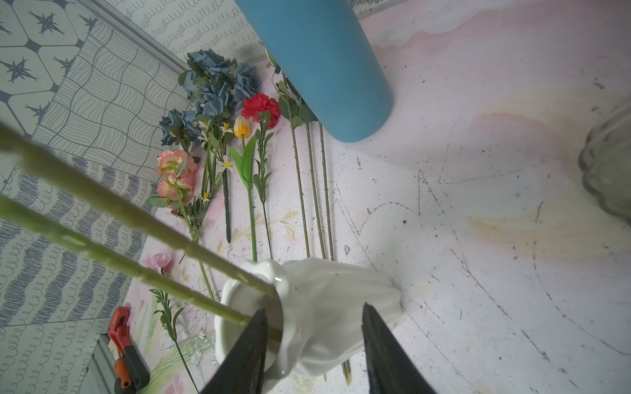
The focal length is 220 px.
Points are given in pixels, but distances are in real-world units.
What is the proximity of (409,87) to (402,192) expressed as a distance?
138 mm

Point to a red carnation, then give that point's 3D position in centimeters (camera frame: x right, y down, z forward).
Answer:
(262, 105), at (-8.9, -14.4, 39.2)

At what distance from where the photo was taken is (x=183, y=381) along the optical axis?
36.3cm

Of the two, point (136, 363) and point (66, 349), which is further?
point (66, 349)

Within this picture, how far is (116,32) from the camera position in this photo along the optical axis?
0.571 meters

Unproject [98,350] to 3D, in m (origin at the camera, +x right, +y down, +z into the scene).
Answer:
(-0.538, 0.372, 0.555)

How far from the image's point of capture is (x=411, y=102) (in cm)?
28.6

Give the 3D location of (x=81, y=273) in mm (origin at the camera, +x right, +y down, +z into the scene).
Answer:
(-567, 186, 539)

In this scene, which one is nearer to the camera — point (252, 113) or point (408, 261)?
point (408, 261)

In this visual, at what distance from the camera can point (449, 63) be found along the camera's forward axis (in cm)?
27.3

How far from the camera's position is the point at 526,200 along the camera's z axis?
19.7 centimetres

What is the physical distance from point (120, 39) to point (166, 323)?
0.668 m

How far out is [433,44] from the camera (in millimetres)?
293

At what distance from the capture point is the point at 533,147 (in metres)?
0.205

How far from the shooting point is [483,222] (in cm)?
20.9

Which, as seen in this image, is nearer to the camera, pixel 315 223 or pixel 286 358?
pixel 286 358

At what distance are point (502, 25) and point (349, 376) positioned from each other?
40.3 centimetres

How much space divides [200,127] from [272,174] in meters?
0.266
